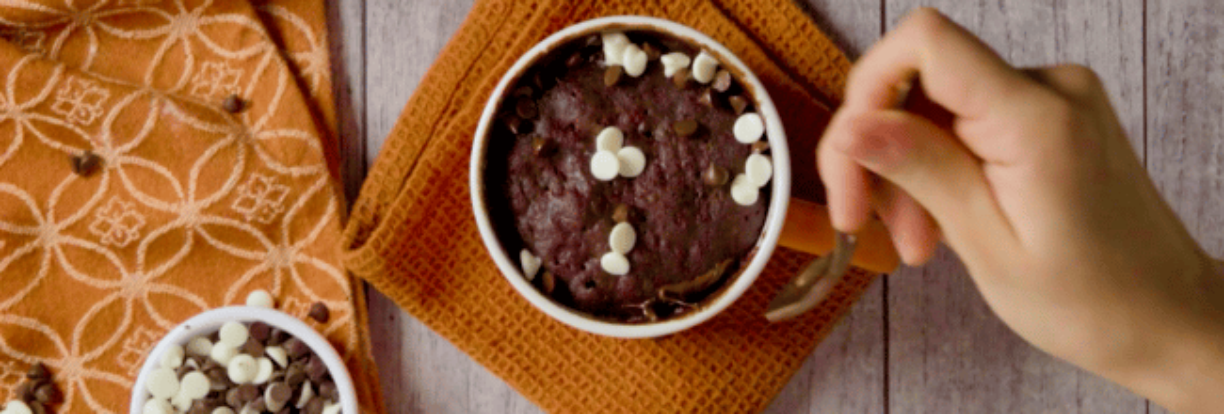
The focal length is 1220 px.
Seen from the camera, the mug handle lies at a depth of 14.5 inches.
